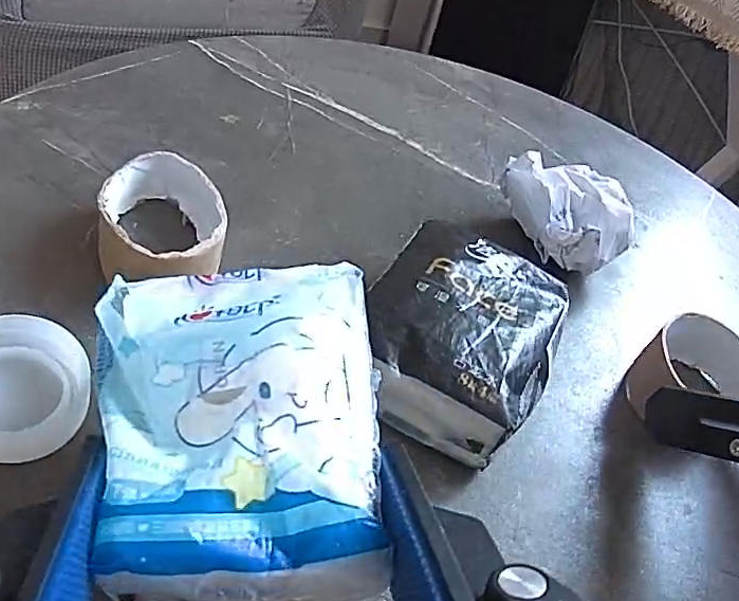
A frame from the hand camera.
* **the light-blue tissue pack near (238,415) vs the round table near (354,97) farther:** round table
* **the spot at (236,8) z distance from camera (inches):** 37.2
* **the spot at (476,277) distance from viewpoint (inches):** 7.7
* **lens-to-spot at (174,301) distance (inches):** 4.8
